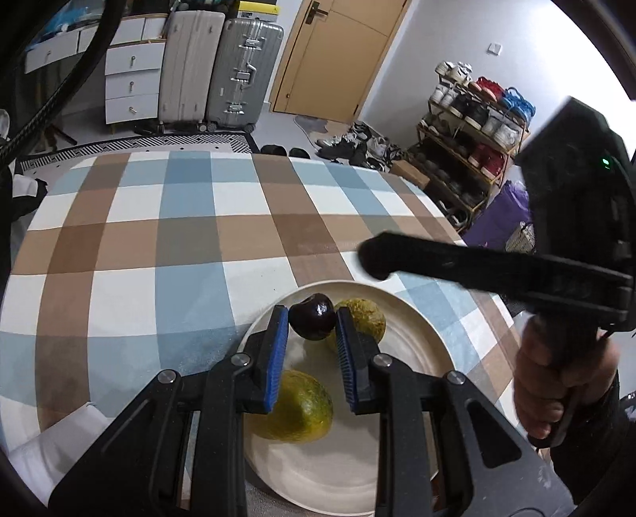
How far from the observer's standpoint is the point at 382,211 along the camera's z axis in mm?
375

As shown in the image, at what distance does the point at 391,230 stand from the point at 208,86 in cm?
137.7

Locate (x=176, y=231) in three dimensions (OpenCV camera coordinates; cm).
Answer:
(-13.7, -1.9, 22.3)

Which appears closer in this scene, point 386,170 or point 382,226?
point 382,226

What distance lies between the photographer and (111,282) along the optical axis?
16.1cm

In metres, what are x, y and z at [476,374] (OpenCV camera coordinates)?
(0.201, 0.150, 0.217)

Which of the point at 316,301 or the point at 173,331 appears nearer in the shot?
the point at 316,301

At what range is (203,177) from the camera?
29.3cm

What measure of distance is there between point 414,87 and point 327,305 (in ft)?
7.711

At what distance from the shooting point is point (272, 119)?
5.855ft

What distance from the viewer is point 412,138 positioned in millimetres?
1865

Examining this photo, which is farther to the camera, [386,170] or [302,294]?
[386,170]

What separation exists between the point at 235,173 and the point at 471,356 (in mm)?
395

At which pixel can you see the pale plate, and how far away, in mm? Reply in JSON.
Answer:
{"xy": [413, 330], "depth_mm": 214}

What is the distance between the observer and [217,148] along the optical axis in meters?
1.212

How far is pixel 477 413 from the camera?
0.167 ft

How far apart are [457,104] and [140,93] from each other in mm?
1887

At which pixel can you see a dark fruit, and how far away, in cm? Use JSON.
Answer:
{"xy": [312, 322], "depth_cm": 12.0}

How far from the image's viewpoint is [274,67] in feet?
5.183
